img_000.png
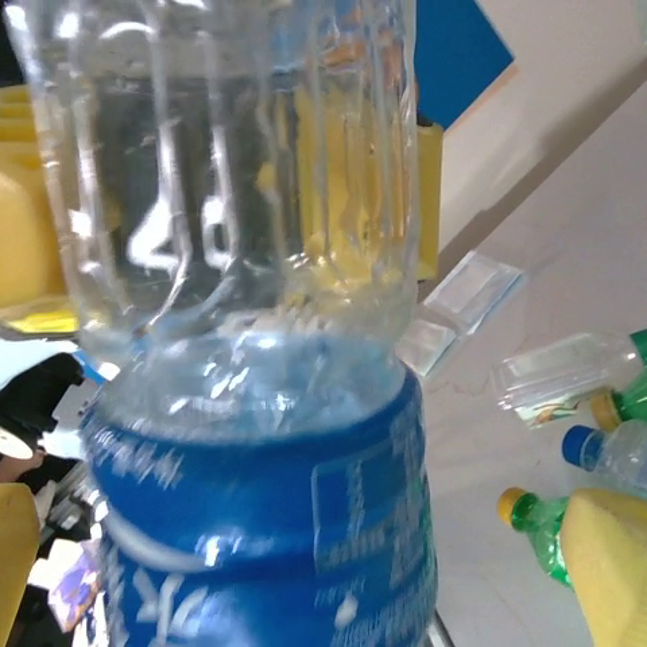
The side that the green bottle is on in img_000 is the right.
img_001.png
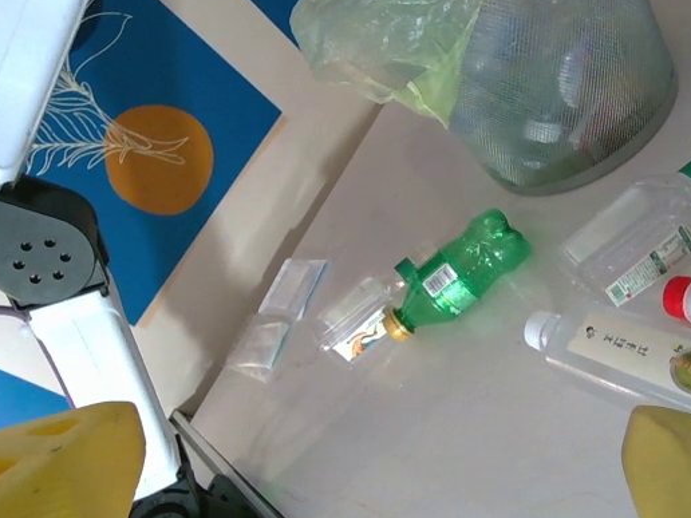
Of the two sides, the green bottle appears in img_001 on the right.
